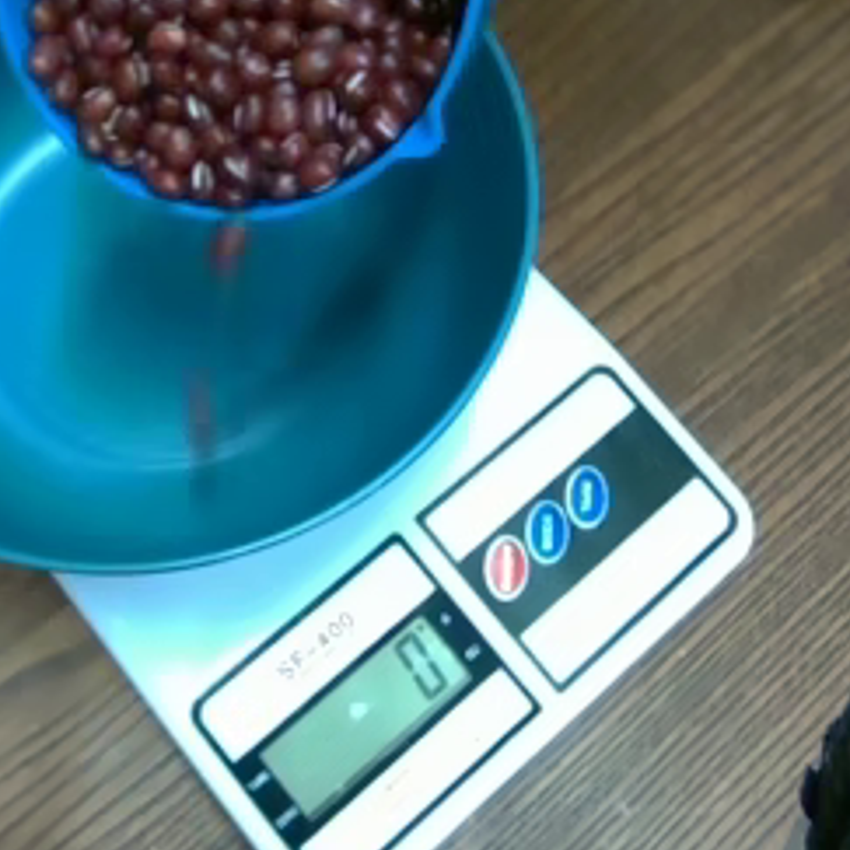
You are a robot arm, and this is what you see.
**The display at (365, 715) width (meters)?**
0.021 m

